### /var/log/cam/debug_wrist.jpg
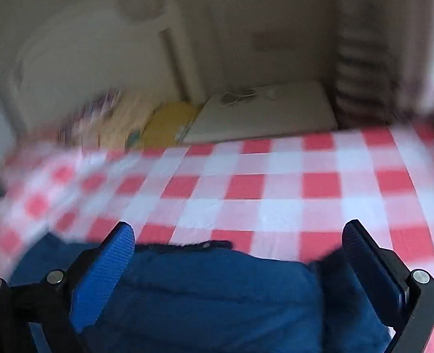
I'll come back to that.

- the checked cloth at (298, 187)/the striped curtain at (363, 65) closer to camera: The checked cloth
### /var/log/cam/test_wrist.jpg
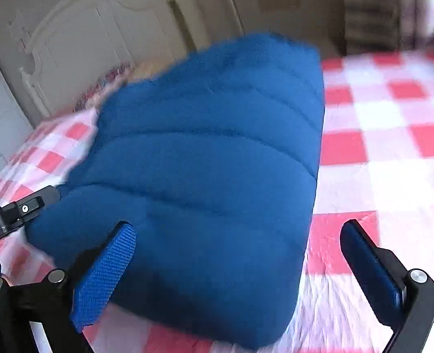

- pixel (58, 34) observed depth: 113.0 centimetres
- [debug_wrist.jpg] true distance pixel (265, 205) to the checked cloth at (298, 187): 5.7 centimetres
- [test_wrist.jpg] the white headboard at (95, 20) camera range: 103.8 centimetres
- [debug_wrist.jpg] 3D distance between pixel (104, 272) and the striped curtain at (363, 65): 81.4 centimetres
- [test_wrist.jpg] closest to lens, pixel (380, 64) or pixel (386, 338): Pixel (386, 338)
